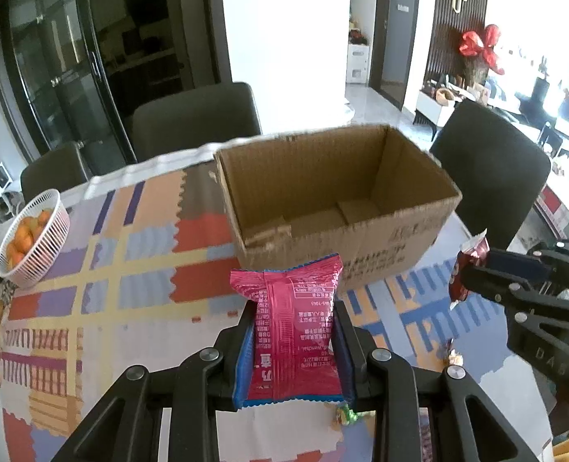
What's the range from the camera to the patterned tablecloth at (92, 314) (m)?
0.30 metres
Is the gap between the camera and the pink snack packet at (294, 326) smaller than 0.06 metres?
nope
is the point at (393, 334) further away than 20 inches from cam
nope
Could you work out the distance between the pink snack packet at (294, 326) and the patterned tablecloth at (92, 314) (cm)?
39 centimetres
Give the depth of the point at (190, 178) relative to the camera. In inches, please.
20 inches
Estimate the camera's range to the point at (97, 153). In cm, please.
133 centimetres
